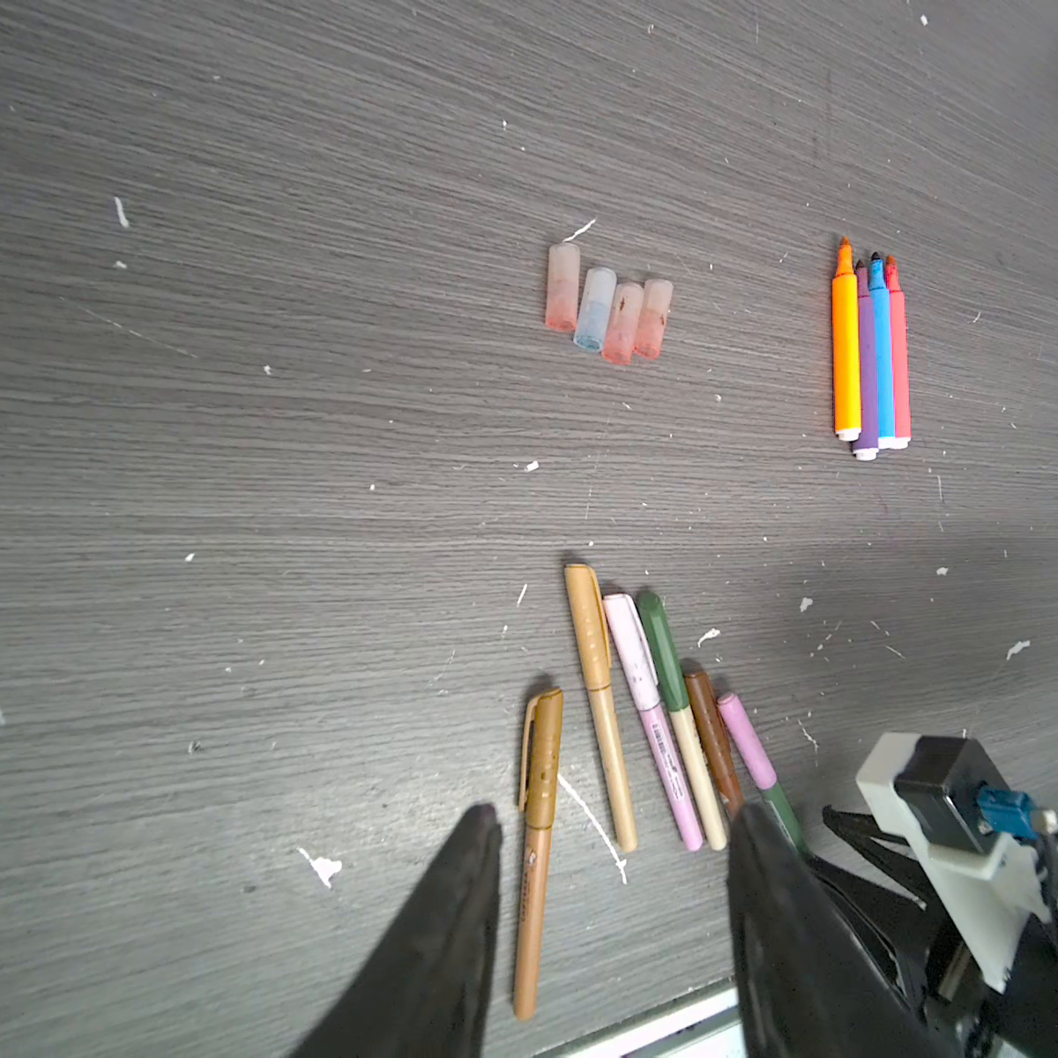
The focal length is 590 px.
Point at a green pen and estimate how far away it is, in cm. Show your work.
Position in the image: (651, 607)
Opposite edges: (646, 592), (718, 849)
Apparent size = √((718 - 646)² + (849 - 592)²) = 267 px
True size ≈ 13.8 cm
Depth = focal length · true size / apparent size = 590 · 13.8 / 267 = 30.5 cm
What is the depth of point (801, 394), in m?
0.374
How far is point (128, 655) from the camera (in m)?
0.214
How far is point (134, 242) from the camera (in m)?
0.219
